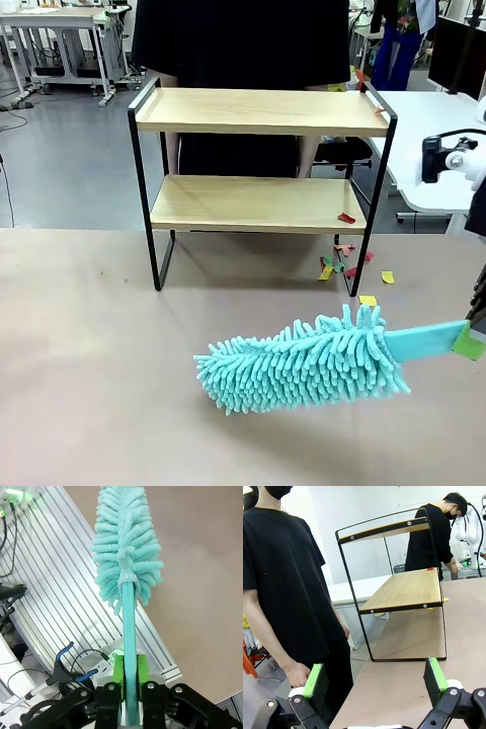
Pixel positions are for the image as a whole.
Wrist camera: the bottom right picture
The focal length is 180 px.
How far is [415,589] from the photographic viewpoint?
50.1 cm

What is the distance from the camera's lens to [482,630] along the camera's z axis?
0.486 m

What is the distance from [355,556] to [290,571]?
6.765ft

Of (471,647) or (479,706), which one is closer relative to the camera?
(479,706)

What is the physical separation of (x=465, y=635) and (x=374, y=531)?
1.294ft

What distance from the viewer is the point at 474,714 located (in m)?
0.076

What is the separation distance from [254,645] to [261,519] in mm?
1934

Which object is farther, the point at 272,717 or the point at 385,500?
the point at 385,500

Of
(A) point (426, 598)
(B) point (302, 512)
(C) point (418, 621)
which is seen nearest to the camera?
(A) point (426, 598)

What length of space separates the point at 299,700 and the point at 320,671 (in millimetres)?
34

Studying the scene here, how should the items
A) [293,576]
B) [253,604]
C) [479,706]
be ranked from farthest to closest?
[293,576], [253,604], [479,706]

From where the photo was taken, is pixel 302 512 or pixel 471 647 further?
pixel 302 512

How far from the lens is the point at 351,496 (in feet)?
9.395

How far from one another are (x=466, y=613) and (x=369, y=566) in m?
2.468

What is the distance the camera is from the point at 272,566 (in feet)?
1.740

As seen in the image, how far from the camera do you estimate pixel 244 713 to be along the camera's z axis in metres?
1.441

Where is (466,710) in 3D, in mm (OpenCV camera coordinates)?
(57, 57, 80)

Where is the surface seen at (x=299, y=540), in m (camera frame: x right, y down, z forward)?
(-0.249, -0.259, 0.638)

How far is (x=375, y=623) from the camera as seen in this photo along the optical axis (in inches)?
103.76

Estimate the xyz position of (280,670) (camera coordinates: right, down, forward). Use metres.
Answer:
(-1.107, 0.833, 2.139)

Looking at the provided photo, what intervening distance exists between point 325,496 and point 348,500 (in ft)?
2.598

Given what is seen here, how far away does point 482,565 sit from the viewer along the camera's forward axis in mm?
1792

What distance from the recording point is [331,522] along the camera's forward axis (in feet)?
7.046
